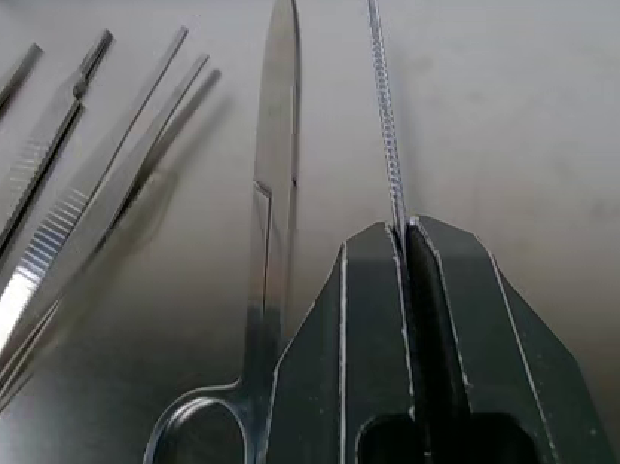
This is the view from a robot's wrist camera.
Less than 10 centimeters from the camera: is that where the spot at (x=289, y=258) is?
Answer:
No.
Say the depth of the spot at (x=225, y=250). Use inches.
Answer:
5.0 inches.
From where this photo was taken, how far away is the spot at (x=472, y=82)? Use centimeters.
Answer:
13.2 centimeters.
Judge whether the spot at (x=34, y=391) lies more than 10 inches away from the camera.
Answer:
No.
